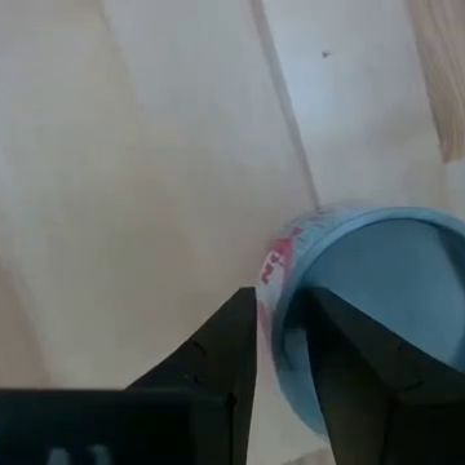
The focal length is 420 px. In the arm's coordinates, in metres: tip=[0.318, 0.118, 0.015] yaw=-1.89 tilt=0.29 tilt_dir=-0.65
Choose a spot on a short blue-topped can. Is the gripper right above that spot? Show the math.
Short blue-topped can: at (407, 304)
Where the gripper would land: (284, 306)
Error right in the picture ≈ 0.036 m
Error up in the picture ≈ -0.002 m
Picture right, in the arm's axes = (cos(yaw), sin(yaw)) = (cos(-1.89), sin(-1.89)) = (-0.314, -0.949)
Picture up, in the arm's axes = (-sin(yaw), cos(yaw)) = (0.949, -0.314)
Move = error right · picture right + error up · picture up = 0.036 · (-0.314, -0.949) + (-0.002) · (0.949, -0.314) = (-0.013, -0.034) m
Target = tip + move = (0.318, 0.118) + (-0.013, -0.034) = (0.305, 0.084) m
Length of the move = √((-0.013)² + (-0.034)²) = 0.036 m
Lined up (within 0.02 m)? 0.036 ≥ 0.02, so no
